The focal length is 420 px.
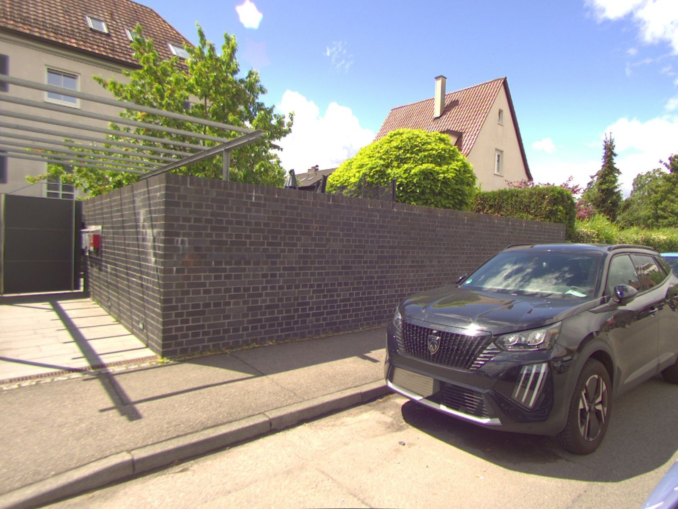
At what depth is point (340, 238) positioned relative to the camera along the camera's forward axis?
6202 millimetres

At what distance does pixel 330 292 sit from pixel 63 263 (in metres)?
6.31

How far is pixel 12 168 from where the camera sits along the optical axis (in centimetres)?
1429

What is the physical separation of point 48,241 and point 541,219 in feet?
36.0

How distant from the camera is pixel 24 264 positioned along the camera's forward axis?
8512 millimetres

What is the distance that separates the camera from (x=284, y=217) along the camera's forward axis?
18.4 ft

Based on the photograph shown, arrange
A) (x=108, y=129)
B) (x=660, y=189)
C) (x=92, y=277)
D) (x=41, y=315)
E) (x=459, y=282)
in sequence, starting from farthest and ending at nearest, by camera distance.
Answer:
(x=660, y=189) > (x=92, y=277) > (x=41, y=315) > (x=108, y=129) > (x=459, y=282)

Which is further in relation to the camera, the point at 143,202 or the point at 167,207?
the point at 143,202

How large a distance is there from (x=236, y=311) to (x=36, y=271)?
5900 mm

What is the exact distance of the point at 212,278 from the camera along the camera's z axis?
5.06 metres

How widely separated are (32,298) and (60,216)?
1.75 metres

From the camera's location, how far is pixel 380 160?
950cm

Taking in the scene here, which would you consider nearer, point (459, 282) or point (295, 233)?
point (459, 282)

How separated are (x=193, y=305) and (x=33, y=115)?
317 centimetres

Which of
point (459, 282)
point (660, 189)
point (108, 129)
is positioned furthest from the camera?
point (660, 189)

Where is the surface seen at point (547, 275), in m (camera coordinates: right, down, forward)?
(2.54, 0.25, 5.03)

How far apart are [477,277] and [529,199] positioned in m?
8.33

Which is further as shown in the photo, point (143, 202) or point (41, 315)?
point (41, 315)

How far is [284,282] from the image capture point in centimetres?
569

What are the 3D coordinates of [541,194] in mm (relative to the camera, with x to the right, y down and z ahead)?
(5695, -1636, 11600)

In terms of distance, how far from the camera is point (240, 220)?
5224 mm

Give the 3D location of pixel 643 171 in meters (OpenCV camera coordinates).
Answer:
(57.85, -15.08, 77.57)

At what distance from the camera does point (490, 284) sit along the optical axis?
13.3 ft
